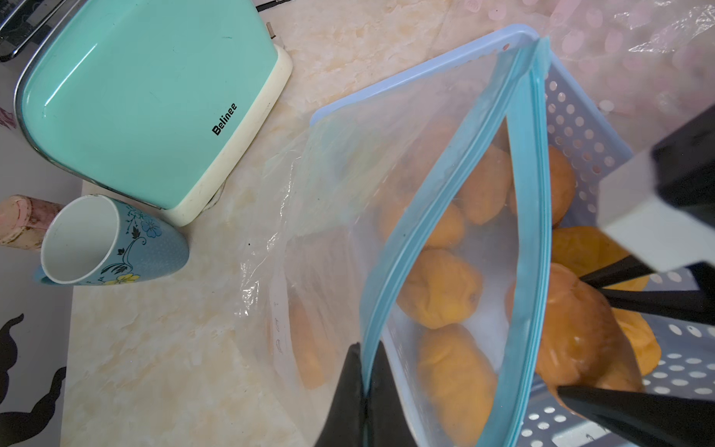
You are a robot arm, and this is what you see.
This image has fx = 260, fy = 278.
| camera-to-point at (x=453, y=64) distance (inches) | 10.8 |
| camera-nearest of the point at (x=71, y=11) and the point at (x=167, y=216) | point at (x=71, y=11) |
| camera range to the point at (x=243, y=102) (inches) | 12.9 |
| which nearer the point at (x=164, y=31) vs the point at (x=623, y=428) | point at (x=623, y=428) |
| the point at (x=167, y=216)–the point at (x=201, y=20) distance (inches) | 8.1 |
| range to the point at (x=201, y=20) (inches) | 9.7 |
